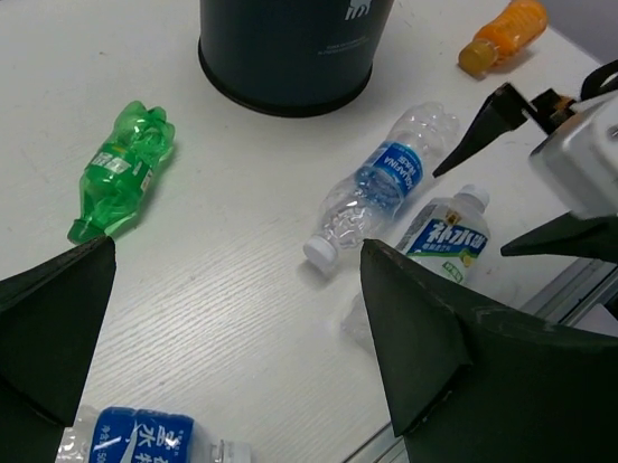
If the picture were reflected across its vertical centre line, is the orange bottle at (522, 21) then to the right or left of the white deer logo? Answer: left
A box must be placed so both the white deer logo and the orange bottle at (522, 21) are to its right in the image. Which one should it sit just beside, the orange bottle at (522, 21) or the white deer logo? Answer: the white deer logo
